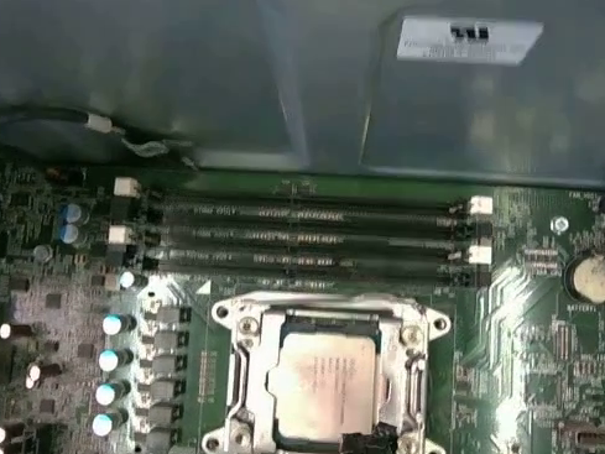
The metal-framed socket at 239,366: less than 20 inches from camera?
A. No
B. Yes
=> B
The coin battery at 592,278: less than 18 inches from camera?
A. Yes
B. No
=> A
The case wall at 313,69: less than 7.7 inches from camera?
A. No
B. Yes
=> B
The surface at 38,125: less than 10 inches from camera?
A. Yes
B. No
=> A
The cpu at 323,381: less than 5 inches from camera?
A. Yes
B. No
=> B
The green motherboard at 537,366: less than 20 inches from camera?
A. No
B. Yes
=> B
